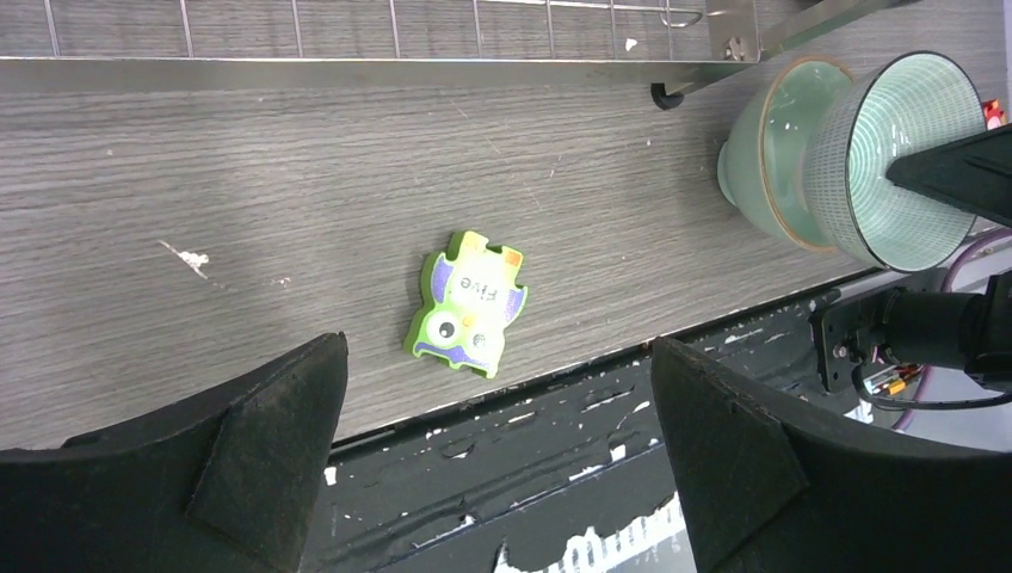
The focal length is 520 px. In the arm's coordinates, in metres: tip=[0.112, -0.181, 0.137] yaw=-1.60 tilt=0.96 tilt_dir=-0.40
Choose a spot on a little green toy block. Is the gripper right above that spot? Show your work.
Little green toy block: at (473, 295)
Spot straight below the gripper: (384, 324)
Gap right in the picture: about 0.041 m
Gap up in the picture: about 0.014 m
Picture right, in the arm's axes = (cos(yaw), sin(yaw)) = (cos(-1.60), sin(-1.60)) = (-0.029, -1.000)
Picture up, in the arm's axes = (-sin(yaw), cos(yaw)) = (1.000, -0.029)
Move = gap right * picture right + gap up * picture up = 0.041 * (-0.029, -1.000) + 0.014 * (1.000, -0.029) = (0.013, -0.041) m
Target = tip + move = (0.112, -0.181) + (0.013, -0.041) = (0.125, -0.222) m
Length of the move = sqrt(0.013^2 + (-0.041)^2) = 0.043 m
Lined up (within 0.02 m)? 0.043 >= 0.02, so no
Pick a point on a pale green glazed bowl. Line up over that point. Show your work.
Pale green glazed bowl: at (782, 116)
Spot straight below the gripper: (384, 324)
Gap right in the picture: about 0.214 m
Gap up in the picture: about 0.118 m
Picture right, in the arm's axes = (cos(yaw), sin(yaw)) = (cos(-1.60), sin(-1.60)) = (-0.029, -1.000)
Picture up, in the arm's axes = (-sin(yaw), cos(yaw)) = (1.000, -0.029)
Move = gap right * picture right + gap up * picture up = 0.214 * (-0.029, -1.000) + 0.118 * (1.000, -0.029) = (0.112, -0.217) m
Target = tip + move = (0.112, -0.181) + (0.112, -0.217) = (0.224, -0.398) m
Length of the move = sqrt(0.112^2 + (-0.217)^2) = 0.244 m
Lined up before the move (within 0.02 m)? 0.244 >= 0.02, so no
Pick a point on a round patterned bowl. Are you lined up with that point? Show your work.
Round patterned bowl: at (908, 110)
Spot straight below the gripper: (384, 324)
Gap right in the picture: about 0.268 m
Gap up in the picture: about 0.118 m
Picture right, in the arm's axes = (cos(yaw), sin(yaw)) = (cos(-1.60), sin(-1.60)) = (-0.029, -1.000)
Picture up, in the arm's axes = (-sin(yaw), cos(yaw)) = (1.000, -0.029)
Move = gap right * picture right + gap up * picture up = 0.268 * (-0.029, -1.000) + 0.118 * (1.000, -0.029) = (0.110, -0.271) m
Target = tip + move = (0.112, -0.181) + (0.110, -0.271) = (0.222, -0.452) m
Length of the move = sqrt(0.110^2 + (-0.271)^2) = 0.292 m
Lined up (within 0.02 m)? 0.292 >= 0.02, so no
